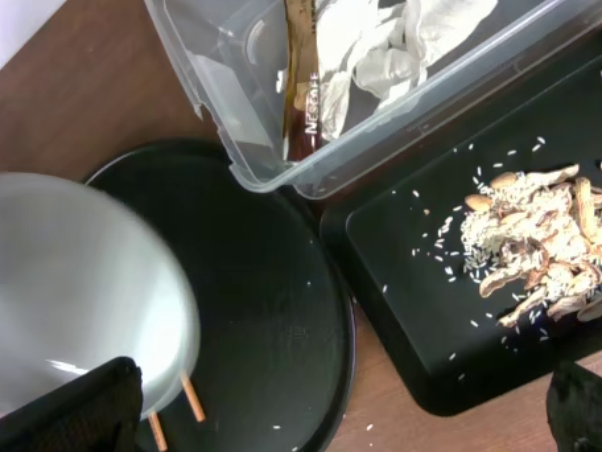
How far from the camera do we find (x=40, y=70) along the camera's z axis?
0.512 meters

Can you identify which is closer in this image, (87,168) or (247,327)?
(247,327)

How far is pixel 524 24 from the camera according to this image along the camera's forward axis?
0.826 ft

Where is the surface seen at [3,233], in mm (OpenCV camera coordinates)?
(-196, 5, 302)

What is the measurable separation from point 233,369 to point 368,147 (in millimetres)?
247

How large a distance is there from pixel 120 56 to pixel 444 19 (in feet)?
1.094

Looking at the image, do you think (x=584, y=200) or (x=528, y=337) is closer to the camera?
(x=584, y=200)

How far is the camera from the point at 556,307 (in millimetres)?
310

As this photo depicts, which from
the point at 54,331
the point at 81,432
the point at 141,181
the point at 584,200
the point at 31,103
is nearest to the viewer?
the point at 81,432

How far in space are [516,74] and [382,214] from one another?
5.97 inches

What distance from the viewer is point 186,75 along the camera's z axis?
0.310 meters

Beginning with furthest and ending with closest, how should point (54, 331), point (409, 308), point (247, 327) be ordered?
point (247, 327) > point (409, 308) > point (54, 331)

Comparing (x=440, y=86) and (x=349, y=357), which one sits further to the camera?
(x=349, y=357)

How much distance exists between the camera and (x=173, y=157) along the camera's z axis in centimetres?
43.5

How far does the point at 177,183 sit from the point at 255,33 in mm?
161

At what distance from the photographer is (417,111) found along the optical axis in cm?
32.7

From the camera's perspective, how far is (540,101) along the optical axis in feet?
1.016

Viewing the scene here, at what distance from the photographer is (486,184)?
0.326m

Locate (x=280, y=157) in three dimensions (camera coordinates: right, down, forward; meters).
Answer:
(-0.016, -0.056, 0.356)

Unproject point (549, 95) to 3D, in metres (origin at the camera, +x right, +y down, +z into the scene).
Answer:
(0.189, -0.099, 0.307)

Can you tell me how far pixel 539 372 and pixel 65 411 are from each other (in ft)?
1.051

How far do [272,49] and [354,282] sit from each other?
0.727ft

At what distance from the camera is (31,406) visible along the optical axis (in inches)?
2.90
